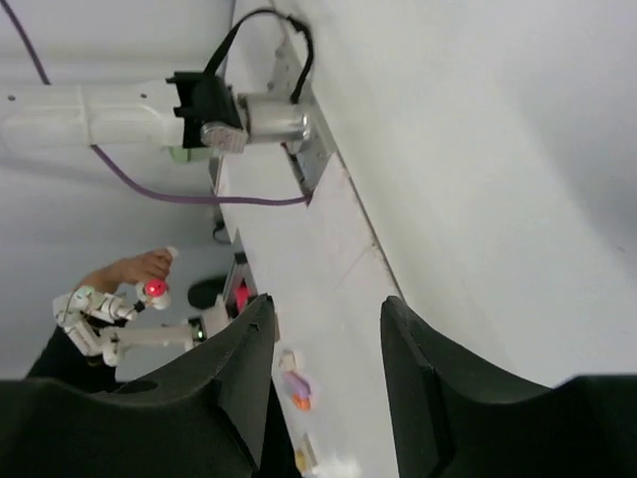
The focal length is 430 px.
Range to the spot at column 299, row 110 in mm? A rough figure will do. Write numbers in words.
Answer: Five hundred fifty-eight millimetres.
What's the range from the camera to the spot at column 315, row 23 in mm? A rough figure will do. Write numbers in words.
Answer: Five hundred twelve millimetres.
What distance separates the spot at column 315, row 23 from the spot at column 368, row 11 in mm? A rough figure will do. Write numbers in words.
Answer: One hundred sixteen millimetres.
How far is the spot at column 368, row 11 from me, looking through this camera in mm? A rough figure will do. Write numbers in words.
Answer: Four hundred fourteen millimetres.
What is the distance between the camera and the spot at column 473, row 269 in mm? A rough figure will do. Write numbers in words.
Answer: Three hundred forty-two millimetres.
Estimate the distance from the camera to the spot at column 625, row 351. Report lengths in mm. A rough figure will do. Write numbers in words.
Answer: Two hundred thirty-nine millimetres.
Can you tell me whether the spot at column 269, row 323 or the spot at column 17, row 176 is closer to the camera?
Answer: The spot at column 269, row 323.
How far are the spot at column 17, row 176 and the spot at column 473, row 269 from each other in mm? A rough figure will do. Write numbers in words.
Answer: One thousand ninety-one millimetres.
